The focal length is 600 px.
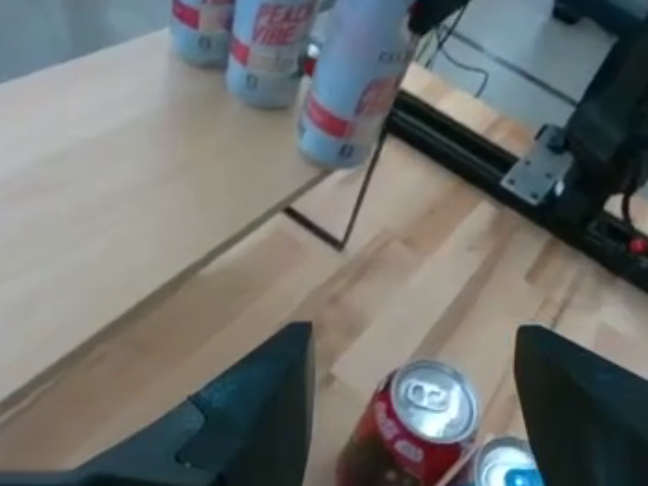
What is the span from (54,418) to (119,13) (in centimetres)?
224.7

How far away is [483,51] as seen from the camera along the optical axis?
2793 millimetres

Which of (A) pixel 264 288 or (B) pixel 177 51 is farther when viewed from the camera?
(A) pixel 264 288

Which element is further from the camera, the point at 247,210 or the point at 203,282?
the point at 203,282

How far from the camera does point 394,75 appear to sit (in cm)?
36.8

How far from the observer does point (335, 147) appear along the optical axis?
40.4 centimetres

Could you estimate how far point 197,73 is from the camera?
1.547 feet

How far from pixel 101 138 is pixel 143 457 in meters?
0.37

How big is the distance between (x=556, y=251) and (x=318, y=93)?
1.281 feet

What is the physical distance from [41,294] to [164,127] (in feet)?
0.51

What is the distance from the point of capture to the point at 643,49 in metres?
0.52

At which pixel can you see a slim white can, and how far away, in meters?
(361, 41), 0.348 meters

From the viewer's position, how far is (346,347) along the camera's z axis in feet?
1.66

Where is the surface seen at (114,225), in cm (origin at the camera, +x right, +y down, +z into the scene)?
(-11.9, -1.0, 35.2)

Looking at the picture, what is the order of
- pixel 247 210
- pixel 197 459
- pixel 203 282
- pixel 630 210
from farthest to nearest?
pixel 630 210, pixel 203 282, pixel 247 210, pixel 197 459

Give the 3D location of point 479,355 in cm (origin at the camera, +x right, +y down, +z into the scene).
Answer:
(14.0, 10.1, 53.1)

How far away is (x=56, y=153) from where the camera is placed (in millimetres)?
379

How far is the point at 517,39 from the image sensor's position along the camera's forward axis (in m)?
2.96
